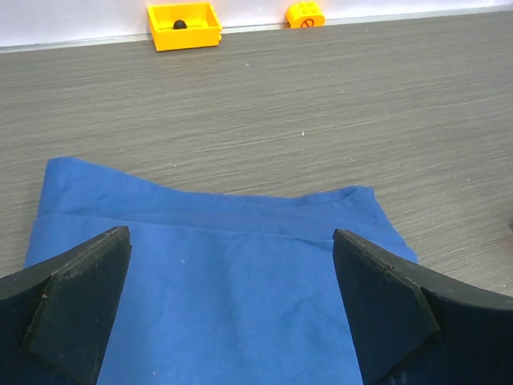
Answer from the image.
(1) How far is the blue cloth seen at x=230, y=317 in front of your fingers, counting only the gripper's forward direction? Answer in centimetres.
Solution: 2.8 centimetres
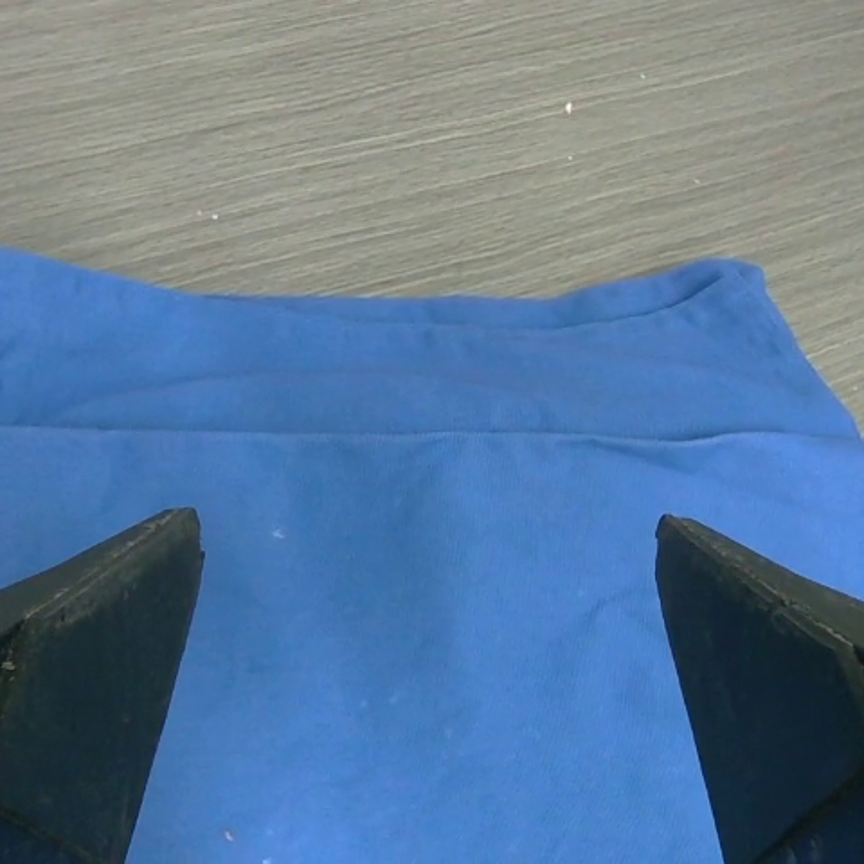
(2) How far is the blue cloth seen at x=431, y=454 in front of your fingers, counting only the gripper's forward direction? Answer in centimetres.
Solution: 7.3 centimetres
